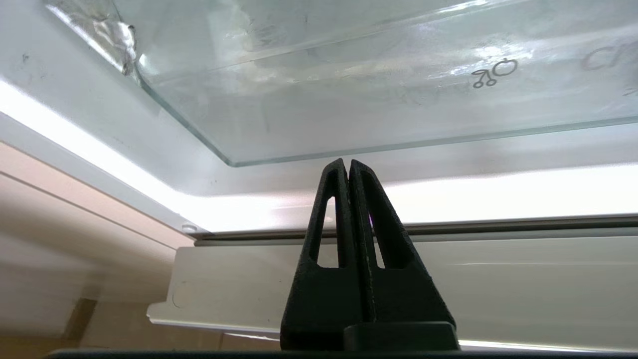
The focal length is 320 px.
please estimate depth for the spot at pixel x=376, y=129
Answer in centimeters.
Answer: 18.2 centimeters
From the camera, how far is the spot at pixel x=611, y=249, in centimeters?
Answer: 16.8 centimeters
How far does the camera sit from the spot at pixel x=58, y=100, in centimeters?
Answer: 15.8 centimeters
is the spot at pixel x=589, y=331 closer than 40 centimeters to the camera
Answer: yep
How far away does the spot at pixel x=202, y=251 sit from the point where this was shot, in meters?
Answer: 0.252 meters
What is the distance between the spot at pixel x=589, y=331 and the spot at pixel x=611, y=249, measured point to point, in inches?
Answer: 1.8 inches
